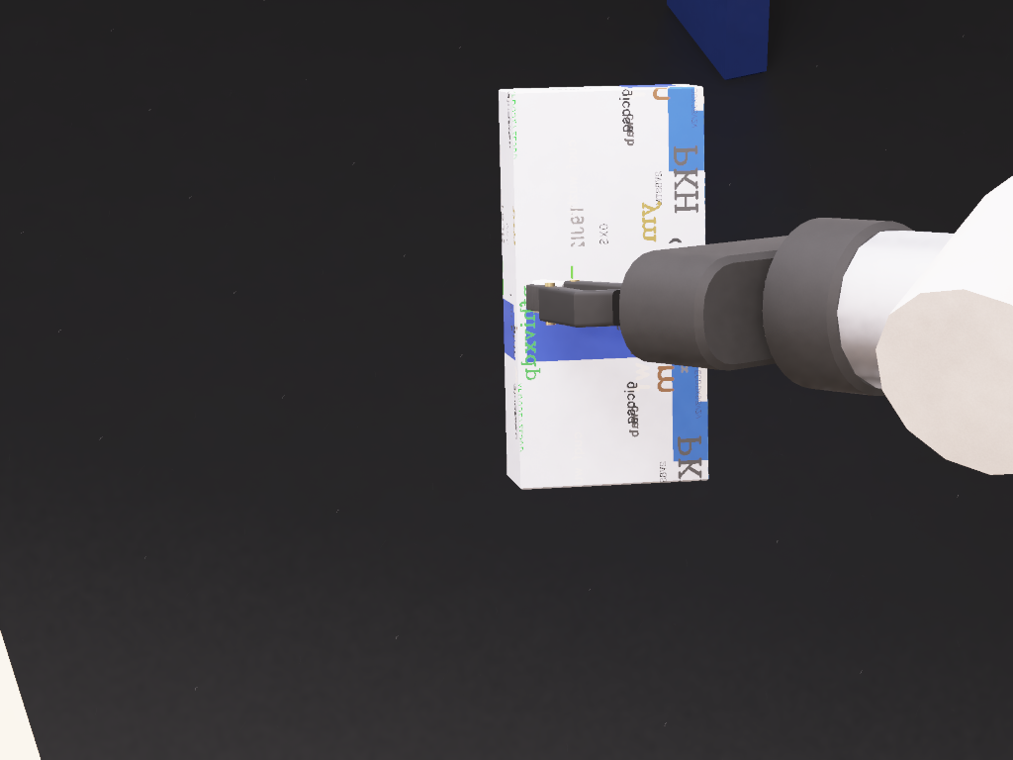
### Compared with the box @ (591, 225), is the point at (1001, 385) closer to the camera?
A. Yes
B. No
A.

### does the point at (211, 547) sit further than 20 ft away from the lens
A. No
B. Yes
A.

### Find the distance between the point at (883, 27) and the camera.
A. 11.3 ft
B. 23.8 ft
A.

